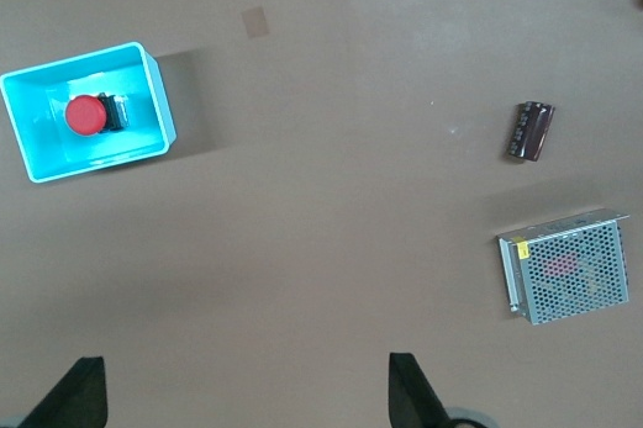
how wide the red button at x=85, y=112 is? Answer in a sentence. Edge to edge, the red button at x=85, y=112 spans 3.8 centimeters.
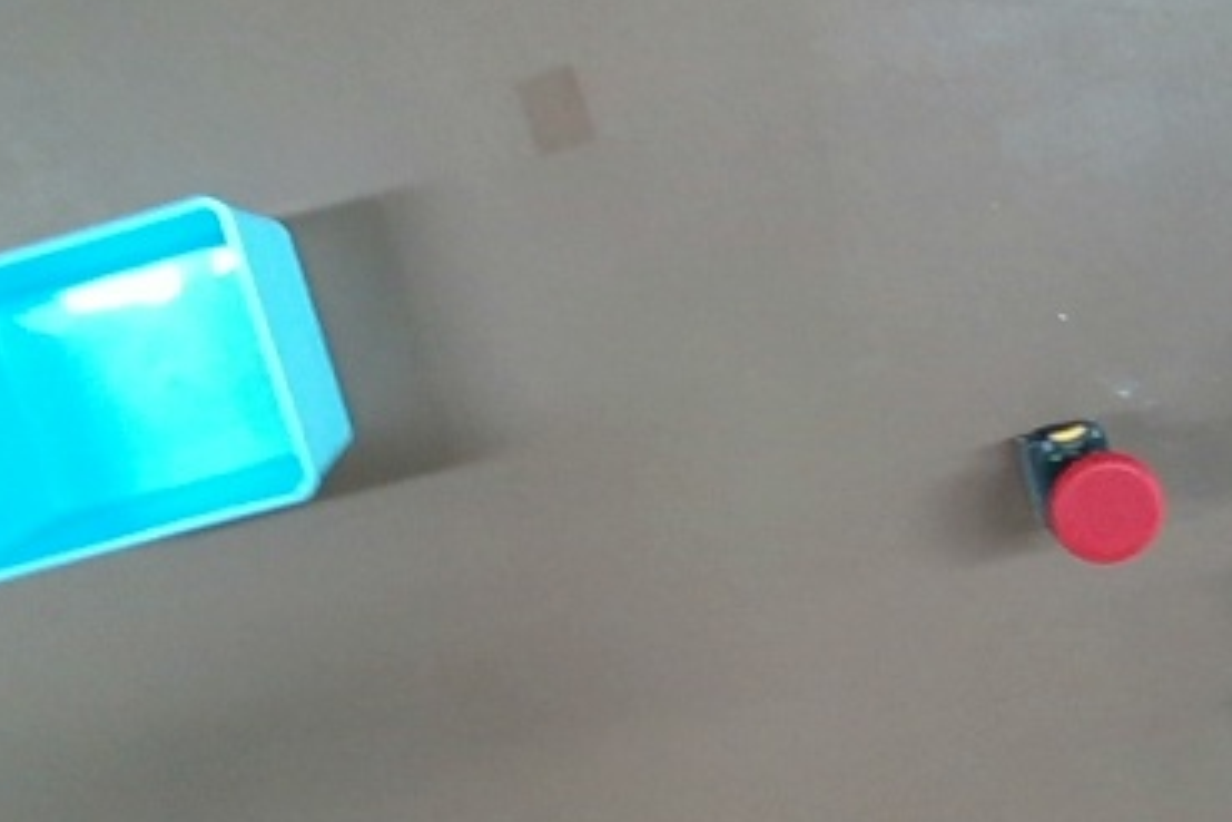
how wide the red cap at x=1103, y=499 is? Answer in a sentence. Edge to edge, the red cap at x=1103, y=499 spans 3.9 centimeters.
